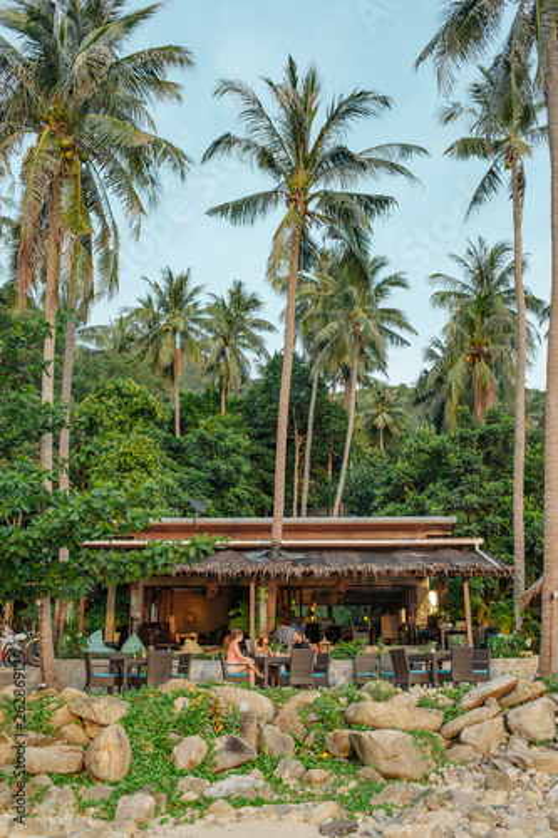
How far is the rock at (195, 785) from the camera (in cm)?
825.8
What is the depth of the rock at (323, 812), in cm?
756.6
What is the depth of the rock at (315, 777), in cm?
858.6
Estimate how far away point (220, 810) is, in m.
7.719
